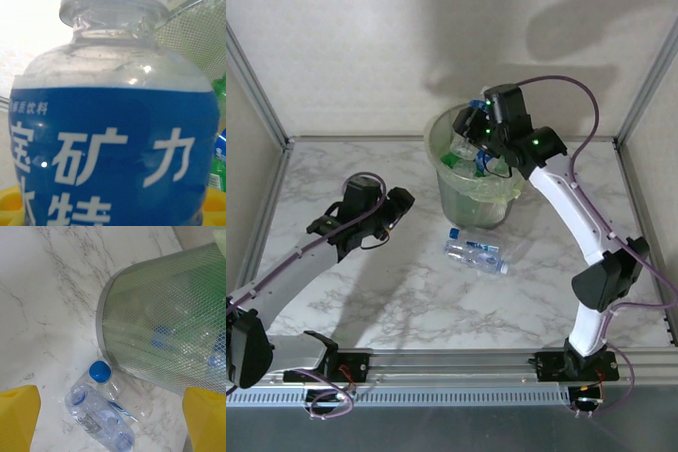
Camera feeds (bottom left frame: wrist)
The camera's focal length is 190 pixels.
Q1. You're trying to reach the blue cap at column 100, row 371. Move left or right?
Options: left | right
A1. left

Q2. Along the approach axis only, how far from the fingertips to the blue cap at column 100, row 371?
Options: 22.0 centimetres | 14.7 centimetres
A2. 14.7 centimetres

